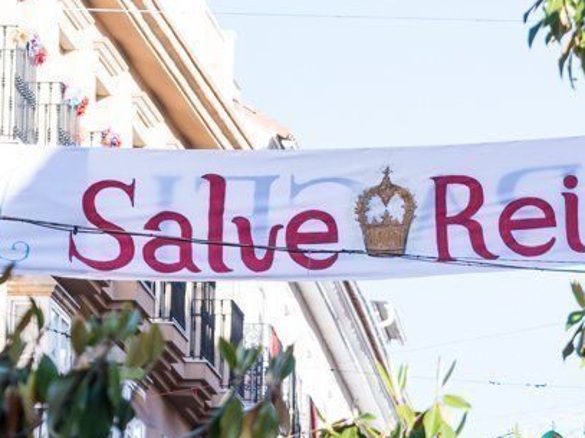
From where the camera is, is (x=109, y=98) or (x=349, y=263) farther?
(x=109, y=98)

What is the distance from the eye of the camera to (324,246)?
1466 centimetres

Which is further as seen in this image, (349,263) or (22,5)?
(22,5)

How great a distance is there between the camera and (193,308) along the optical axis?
129 feet

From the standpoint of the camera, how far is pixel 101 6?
34.8 m

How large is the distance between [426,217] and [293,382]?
2790 cm

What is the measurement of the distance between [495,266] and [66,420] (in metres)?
8.52

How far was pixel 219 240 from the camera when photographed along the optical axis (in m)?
14.5

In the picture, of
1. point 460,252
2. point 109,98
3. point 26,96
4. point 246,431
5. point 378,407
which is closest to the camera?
point 246,431

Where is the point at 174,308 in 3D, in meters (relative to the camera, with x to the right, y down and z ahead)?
(-1.79, 1.35, 37.79)

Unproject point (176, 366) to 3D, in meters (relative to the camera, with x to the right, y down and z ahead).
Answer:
(-1.75, 2.23, 37.54)

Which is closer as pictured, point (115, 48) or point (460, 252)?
point (460, 252)

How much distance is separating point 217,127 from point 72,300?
9761 millimetres

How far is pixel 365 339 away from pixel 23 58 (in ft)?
119

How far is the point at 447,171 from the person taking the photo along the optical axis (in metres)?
14.6

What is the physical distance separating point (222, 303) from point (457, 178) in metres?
26.9

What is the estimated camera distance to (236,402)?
622 centimetres

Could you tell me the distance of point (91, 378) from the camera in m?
5.94

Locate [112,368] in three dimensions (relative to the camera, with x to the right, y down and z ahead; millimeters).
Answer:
(-428, 356, 5943)

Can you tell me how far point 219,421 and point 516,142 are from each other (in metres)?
8.52

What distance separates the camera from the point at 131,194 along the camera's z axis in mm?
14688

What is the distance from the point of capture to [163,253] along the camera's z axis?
14.5 m

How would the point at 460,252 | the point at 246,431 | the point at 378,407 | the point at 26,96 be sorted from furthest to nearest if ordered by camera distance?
1. the point at 378,407
2. the point at 26,96
3. the point at 460,252
4. the point at 246,431
